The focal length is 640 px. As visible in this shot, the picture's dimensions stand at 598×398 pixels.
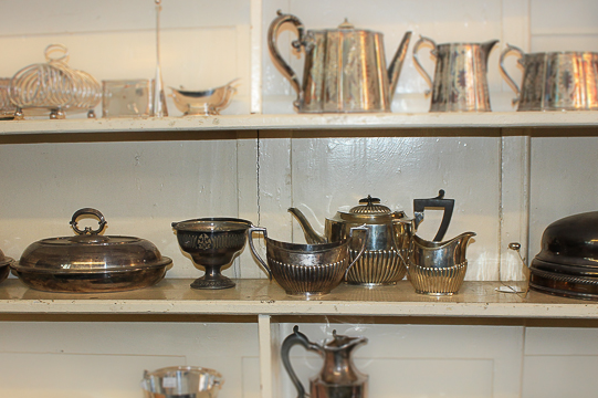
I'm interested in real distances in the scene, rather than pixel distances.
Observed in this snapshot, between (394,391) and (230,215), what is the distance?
641 millimetres

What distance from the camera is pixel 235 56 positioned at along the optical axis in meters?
1.67

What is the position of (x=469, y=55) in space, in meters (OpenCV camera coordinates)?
(0.37, -0.31, 1.42)

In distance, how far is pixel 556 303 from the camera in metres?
1.34

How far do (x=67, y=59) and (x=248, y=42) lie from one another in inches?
19.2

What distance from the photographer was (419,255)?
1.42m

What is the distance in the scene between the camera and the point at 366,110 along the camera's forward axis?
1.38 meters

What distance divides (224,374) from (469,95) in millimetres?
959

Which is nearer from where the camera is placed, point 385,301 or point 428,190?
point 385,301

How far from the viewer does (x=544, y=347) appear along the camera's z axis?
166 centimetres

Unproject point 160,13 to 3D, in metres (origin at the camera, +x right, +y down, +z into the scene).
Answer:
(-0.36, -0.48, 1.69)

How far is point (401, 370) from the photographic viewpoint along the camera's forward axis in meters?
1.68

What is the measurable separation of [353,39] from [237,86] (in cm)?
39

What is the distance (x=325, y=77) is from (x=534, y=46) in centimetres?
59

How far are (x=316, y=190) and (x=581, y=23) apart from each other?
2.56 feet

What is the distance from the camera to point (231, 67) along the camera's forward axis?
1.67m

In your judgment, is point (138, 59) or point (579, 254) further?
point (138, 59)

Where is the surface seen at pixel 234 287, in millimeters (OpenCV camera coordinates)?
(-156, 216, 1543)

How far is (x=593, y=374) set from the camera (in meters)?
1.66

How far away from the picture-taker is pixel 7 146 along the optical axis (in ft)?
5.70
